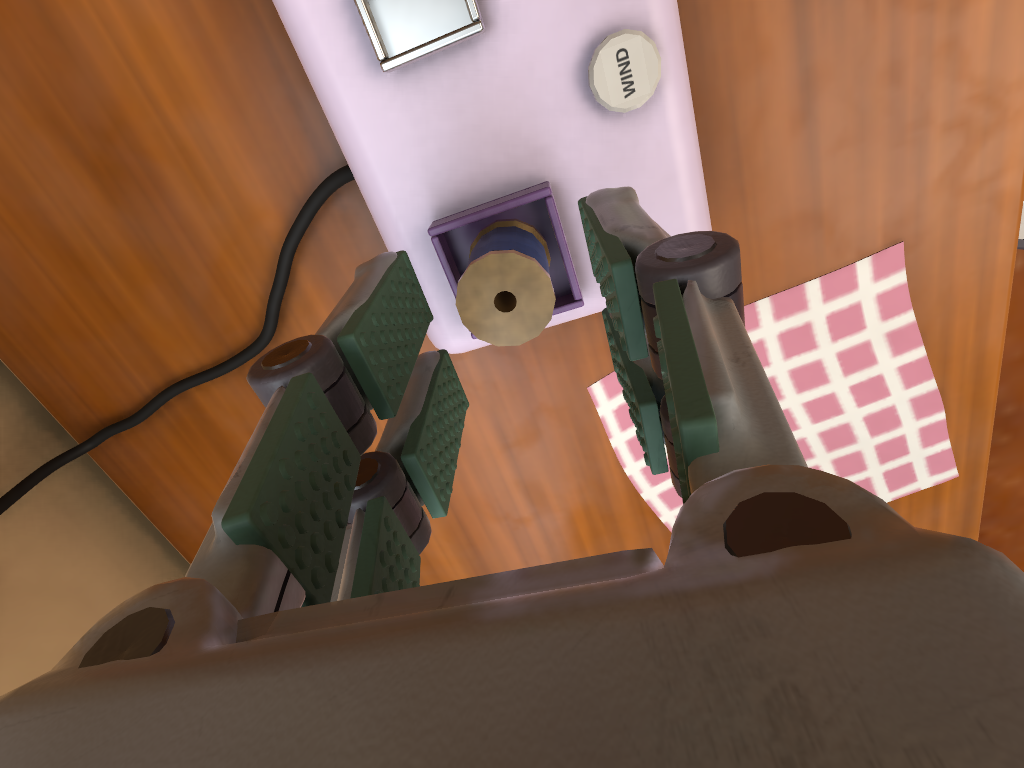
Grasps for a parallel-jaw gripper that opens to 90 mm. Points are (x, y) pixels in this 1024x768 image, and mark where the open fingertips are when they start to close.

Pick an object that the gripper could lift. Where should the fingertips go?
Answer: [[435, 261], [579, 278]]

